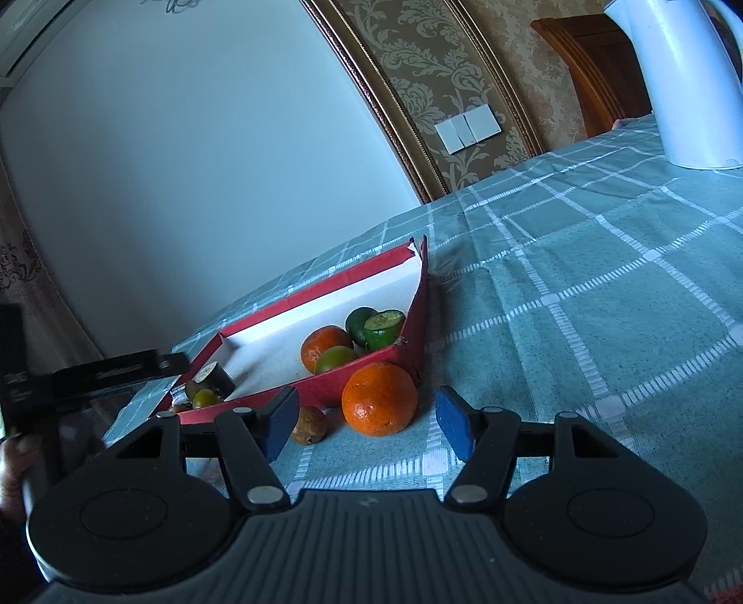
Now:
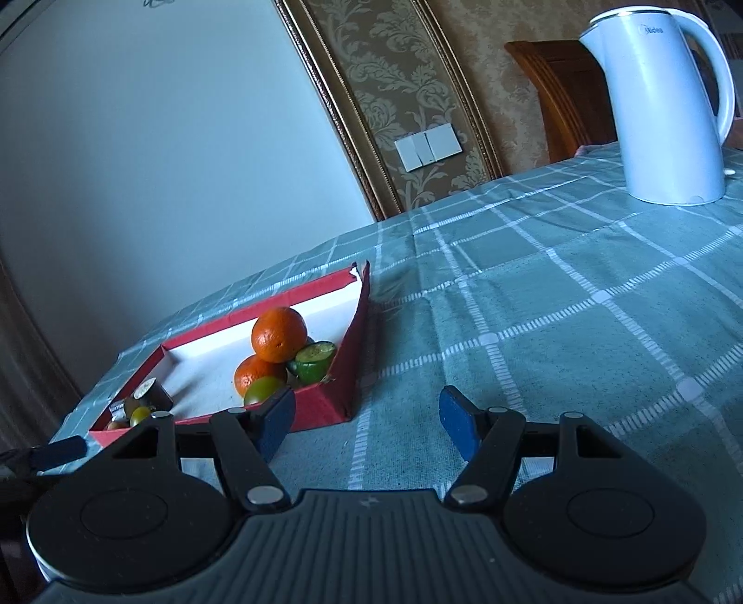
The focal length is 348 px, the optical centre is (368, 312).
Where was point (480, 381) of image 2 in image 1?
[547, 337]
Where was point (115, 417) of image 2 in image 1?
[175, 401]
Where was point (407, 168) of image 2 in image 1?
[449, 151]
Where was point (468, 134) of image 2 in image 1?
[506, 113]
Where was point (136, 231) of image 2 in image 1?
[183, 229]
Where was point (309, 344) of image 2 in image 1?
[375, 314]
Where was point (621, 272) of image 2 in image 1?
[668, 233]
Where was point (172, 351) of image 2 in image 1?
[230, 338]
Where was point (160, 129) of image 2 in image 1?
[199, 128]
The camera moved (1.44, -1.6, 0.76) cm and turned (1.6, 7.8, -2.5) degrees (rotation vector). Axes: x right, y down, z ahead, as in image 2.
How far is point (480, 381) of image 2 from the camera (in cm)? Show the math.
In image 1: (547, 337)
Lens distortion: too large to triangulate
Depth by eye ≈ 19.8 cm
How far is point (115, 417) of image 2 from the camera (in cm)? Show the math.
In image 1: (175, 401)
Lens distortion: too large to triangulate
Depth by eye ≈ 30.4 cm
